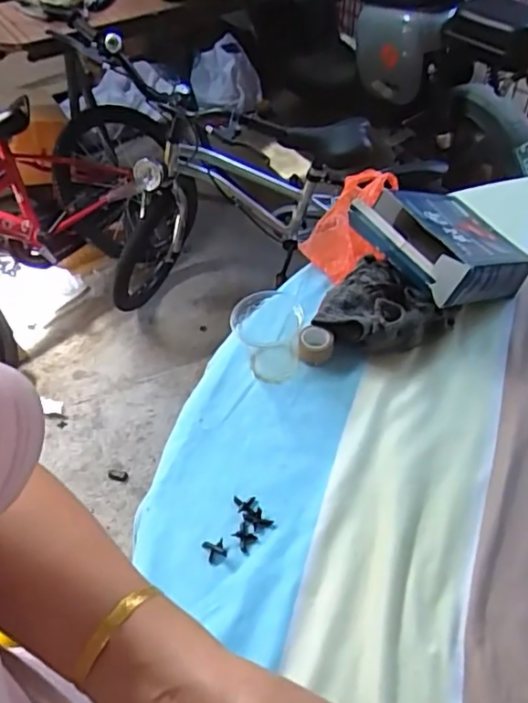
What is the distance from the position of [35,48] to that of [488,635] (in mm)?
1553

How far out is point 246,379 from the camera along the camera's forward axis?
2.097 ft

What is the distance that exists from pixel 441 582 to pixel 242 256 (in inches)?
66.88

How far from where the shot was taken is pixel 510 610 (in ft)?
1.548

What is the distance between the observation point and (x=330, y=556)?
0.502m

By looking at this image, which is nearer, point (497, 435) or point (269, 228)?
point (497, 435)

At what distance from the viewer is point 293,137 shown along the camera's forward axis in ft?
4.958

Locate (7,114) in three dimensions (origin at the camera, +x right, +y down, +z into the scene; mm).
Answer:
(-768, -710, 1835)

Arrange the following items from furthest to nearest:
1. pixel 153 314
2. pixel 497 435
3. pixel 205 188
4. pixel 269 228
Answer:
pixel 205 188 > pixel 153 314 > pixel 269 228 > pixel 497 435

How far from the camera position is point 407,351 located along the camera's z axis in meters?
0.644

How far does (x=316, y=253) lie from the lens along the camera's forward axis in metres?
0.757

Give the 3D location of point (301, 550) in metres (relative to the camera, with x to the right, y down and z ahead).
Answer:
(0.032, 0.170, 0.509)

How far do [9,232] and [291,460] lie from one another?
152.7cm

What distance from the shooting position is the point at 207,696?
246 mm

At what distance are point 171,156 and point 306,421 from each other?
1.190 metres

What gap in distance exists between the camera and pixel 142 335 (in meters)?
1.899

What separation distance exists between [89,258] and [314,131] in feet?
3.152

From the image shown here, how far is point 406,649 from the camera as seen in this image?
17.88 inches

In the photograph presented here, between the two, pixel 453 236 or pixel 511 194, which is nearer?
pixel 453 236

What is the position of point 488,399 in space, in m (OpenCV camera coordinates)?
(0.226, 0.049, 0.602)

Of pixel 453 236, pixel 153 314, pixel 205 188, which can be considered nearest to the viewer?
pixel 453 236

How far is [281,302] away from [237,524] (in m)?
0.279

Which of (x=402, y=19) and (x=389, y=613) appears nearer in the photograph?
(x=389, y=613)
